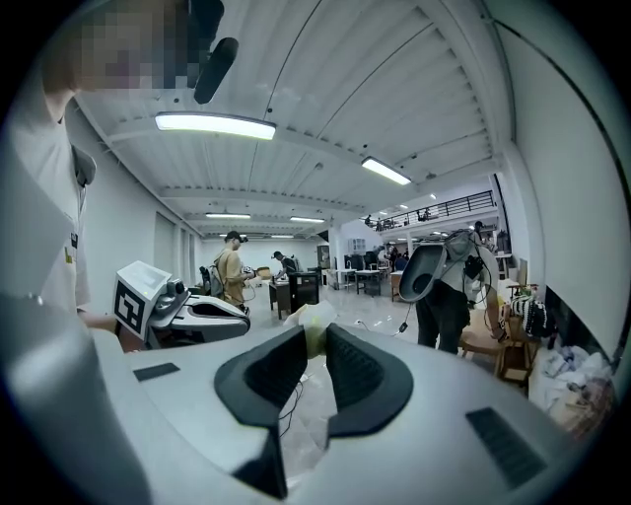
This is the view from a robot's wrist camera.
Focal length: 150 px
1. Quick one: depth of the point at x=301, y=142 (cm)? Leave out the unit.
168.9
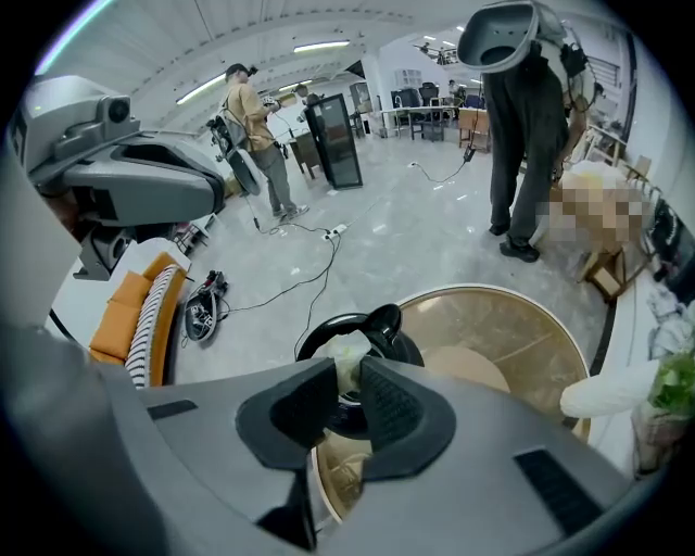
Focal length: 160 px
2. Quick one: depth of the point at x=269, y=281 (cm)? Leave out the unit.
120.5
